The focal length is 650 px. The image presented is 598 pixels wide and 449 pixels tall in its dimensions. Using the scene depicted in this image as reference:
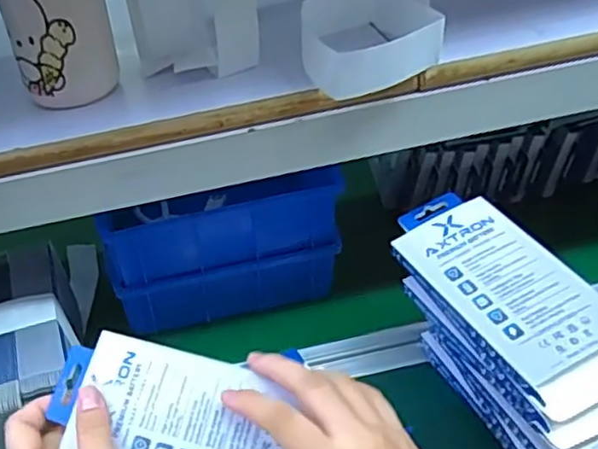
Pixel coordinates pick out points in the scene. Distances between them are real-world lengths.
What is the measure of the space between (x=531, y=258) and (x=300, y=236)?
0.174 m

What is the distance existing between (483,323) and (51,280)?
1.038 ft

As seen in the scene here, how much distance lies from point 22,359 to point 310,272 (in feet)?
0.829

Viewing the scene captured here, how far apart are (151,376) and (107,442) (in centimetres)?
4.9

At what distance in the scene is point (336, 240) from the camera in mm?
562

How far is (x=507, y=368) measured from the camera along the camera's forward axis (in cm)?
41.8

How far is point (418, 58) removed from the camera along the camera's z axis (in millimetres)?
413

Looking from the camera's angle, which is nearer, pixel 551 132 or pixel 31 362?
pixel 31 362

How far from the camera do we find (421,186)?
657mm

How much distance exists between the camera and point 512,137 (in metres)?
0.648

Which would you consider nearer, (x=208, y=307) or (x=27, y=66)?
(x=27, y=66)

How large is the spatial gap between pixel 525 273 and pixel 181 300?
0.863 ft

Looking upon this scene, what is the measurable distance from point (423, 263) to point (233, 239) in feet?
0.495

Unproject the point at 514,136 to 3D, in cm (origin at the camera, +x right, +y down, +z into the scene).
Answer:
(19.2, -7.8, 64.7)

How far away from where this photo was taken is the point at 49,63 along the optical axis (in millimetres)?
386

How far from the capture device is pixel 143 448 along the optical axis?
359 millimetres

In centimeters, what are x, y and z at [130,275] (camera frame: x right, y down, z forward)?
(-13.8, 4.2, 51.5)

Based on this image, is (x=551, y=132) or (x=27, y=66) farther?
(x=551, y=132)

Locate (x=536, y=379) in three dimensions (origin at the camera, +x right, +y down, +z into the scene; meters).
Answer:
(0.136, 0.092, 0.404)

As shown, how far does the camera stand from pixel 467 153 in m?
0.642

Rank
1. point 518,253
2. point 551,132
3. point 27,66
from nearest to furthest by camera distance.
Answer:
point 27,66
point 518,253
point 551,132

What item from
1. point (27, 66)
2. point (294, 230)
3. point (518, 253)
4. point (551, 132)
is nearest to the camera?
point (27, 66)

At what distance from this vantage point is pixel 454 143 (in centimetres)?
64.1
